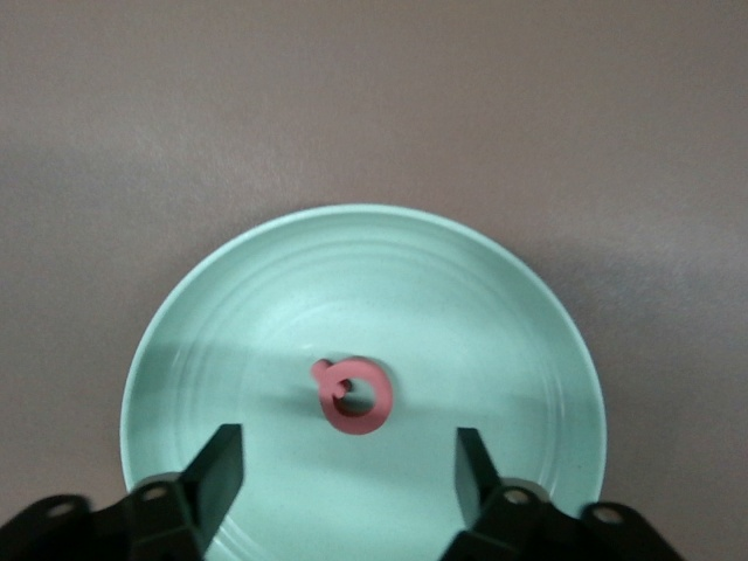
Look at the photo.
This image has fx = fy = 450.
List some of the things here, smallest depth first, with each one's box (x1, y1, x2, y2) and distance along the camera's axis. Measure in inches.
pink ring: [311, 358, 394, 435], 7.8 in
mint green plate: [120, 205, 605, 561], 7.8 in

